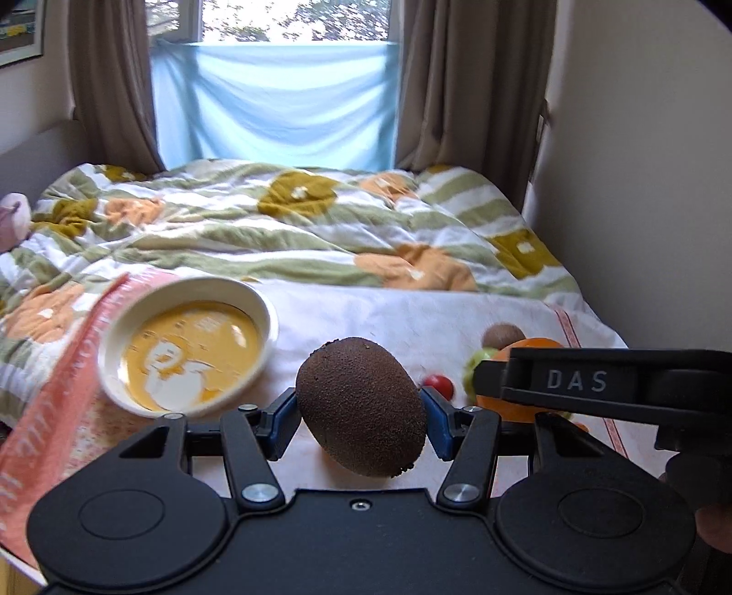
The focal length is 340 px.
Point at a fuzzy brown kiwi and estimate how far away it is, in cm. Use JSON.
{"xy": [359, 403], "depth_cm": 12.1}
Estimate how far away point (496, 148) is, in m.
1.238
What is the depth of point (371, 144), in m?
1.427
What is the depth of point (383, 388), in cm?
12.4
